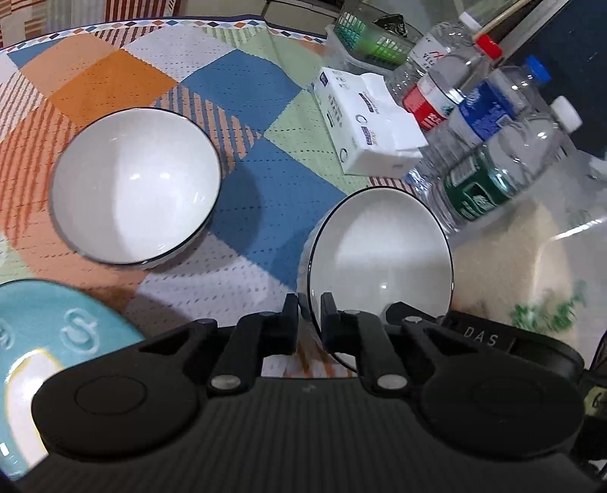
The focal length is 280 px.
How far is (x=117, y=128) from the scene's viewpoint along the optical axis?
6.42 inches

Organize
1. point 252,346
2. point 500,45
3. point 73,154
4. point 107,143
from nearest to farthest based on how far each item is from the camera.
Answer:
point 252,346 → point 73,154 → point 107,143 → point 500,45

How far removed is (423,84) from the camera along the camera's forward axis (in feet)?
0.95

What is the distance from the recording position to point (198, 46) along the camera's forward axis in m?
0.31

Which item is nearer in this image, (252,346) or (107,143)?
(252,346)

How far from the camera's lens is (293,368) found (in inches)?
7.89

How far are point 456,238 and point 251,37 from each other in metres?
0.40

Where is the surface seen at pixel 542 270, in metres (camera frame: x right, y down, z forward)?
(0.200, 0.031, 0.177)

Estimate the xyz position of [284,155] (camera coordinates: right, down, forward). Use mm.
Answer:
(-23, -81, 284)

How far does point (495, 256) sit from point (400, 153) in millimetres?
150

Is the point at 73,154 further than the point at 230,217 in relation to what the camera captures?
No

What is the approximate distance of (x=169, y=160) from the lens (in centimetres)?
19.0

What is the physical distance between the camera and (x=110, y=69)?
235mm

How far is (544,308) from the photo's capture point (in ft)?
0.56

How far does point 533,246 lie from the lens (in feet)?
0.61

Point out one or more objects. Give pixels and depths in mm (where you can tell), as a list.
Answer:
- tissue pack [364, 125]: 277 mm
- green basket [364, 38]: 317 mm
- light blue plate [42, 341]

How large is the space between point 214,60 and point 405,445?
40.4cm

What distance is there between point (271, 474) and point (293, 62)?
446 millimetres
